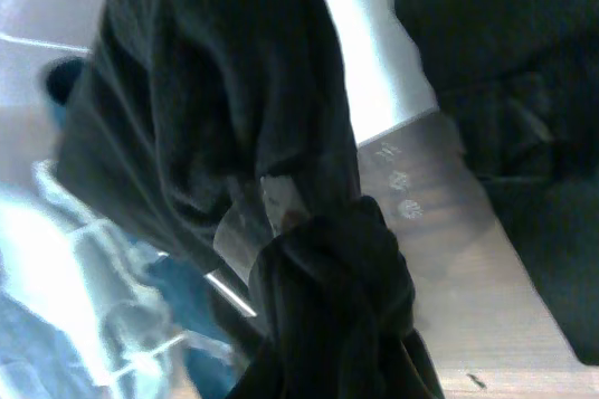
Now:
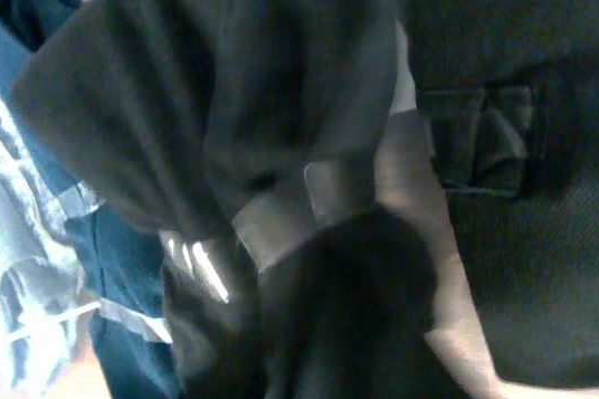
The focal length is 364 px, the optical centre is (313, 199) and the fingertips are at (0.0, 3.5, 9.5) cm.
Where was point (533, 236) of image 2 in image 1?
[576, 217]
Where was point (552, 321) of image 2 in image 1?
out of view
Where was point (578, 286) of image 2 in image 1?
out of view
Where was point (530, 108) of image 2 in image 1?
[545, 93]
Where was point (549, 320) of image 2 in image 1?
out of view
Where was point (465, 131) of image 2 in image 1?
[487, 124]
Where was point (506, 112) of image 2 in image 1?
[523, 100]
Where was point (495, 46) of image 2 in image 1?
[498, 38]
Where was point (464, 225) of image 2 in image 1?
[507, 214]
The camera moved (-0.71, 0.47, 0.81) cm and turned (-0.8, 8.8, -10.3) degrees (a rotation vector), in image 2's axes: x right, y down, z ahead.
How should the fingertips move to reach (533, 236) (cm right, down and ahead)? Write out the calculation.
Same point in image 1: (576, 217)
Lens distortion: small
Without the rotation = (576, 217) rotated by (0.8, -8.8, 10.3) degrees = (493, 248)
Shift in x = 493 − 533 = -40 px
Pixels from centre = 493 − 313 = 180 px
Depth = (focal length × move right − pixels from centre × move ahead) / shift = (364 × (-0.71) − 180 × 0.81) / (-40) = (-258.44 − 145.8) / (-40) = -404.24 / (-40) = 10.1 cm
Right of the camera = (x − centre x) × depth / focal length = (533 − 313) × 10.1 / 364 = 6.1 cm
Down from the camera = (y − centre y) × depth / focal length = (236 − 199) × 10.1 / 364 = 1.0 cm
From the fingertips = (right, down, depth) − fingertips = (6.1, 1.0, 10.1) − (0.0, 3.5, 9.5) = (6.1, -2.5, 0.6) cm
Between the fingers? no
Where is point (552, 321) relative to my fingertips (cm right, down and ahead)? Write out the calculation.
Same point in image 1: out of view, so can't triangulate
Estimated depth ≈ 11.1 cm
Right of the camera = (x − centre x) × depth / focal length = (552 − 313) × 11.1 / 364 = 7.3 cm
Down from the camera = (y − centre y) × depth / focal length = (321 − 199) × 11.1 / 364 = 3.7 cm
From the fingertips = (right, down, depth) − fingertips = (7.3, 3.7, 11.1) − (0.0, 3.5, 9.5) = (7.3, 0.2, 1.6) cm
Between the fingers? no
